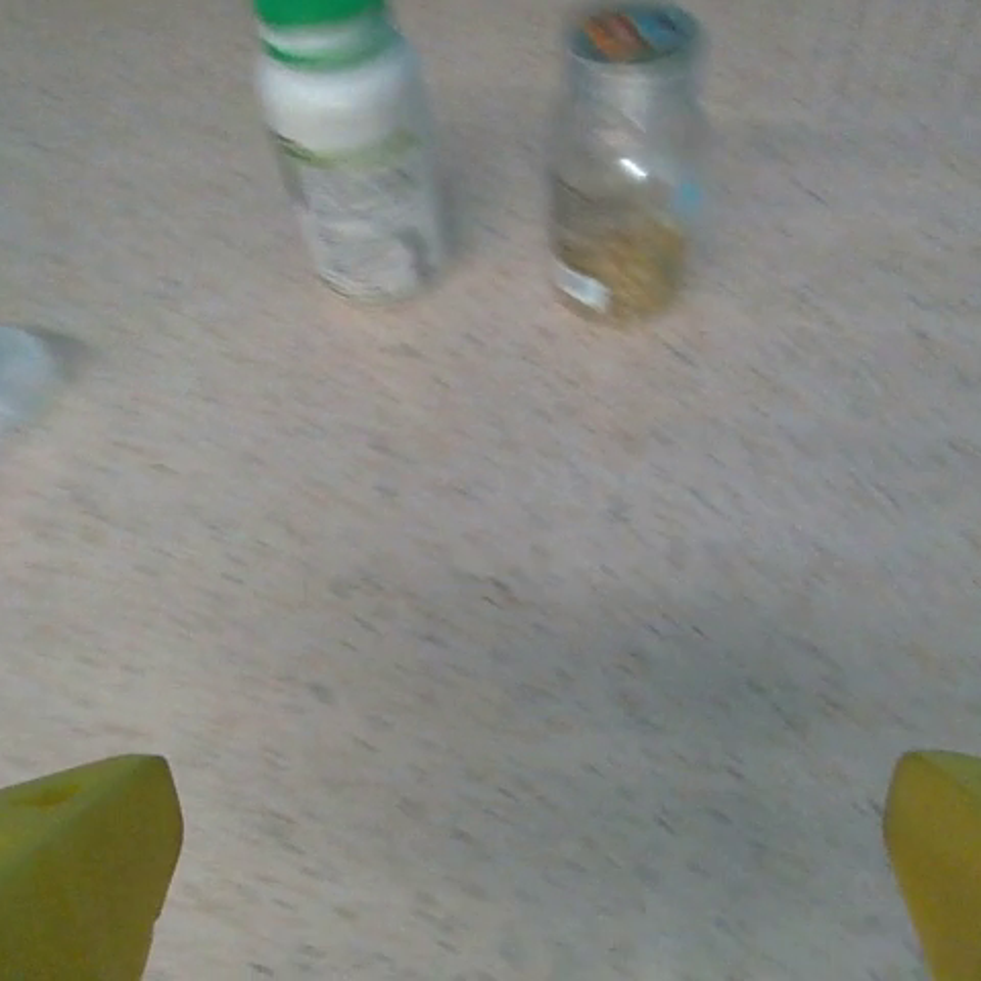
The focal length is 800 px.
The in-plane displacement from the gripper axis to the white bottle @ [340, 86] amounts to 0.055 meters left and 0.077 meters up.
